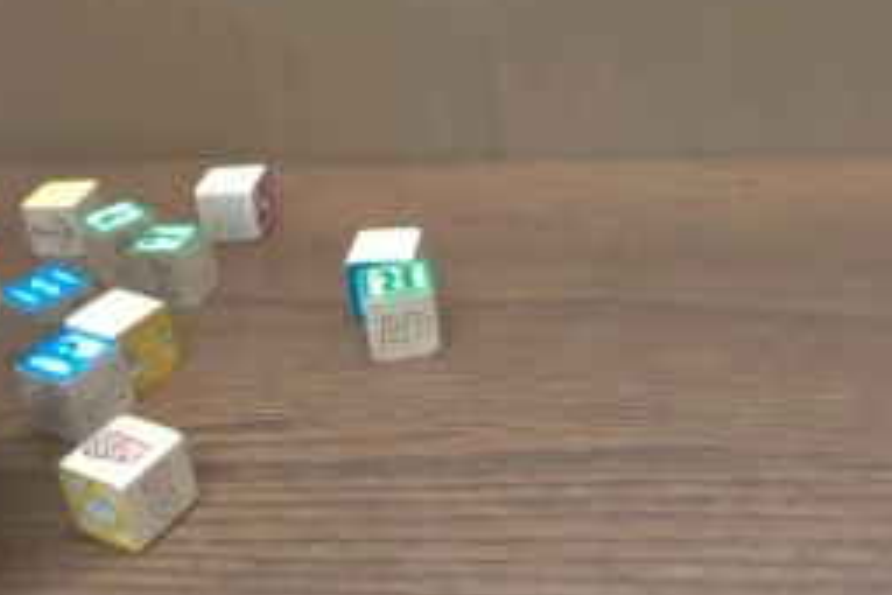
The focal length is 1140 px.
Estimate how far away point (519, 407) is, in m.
0.437
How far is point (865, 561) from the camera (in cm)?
34.6
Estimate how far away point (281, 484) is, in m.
0.409
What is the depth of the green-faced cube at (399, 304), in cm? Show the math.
Actual size ≈ 3.8 cm
Edges: (395, 265), (405, 355)
Size in pixels = sqrt((405 - 395)^2 + (355 - 265)^2) = 91 px
Distance from the camera = focal length * actual size / size in pixels = 1140 * 3.8 / 91 = 47.6 cm
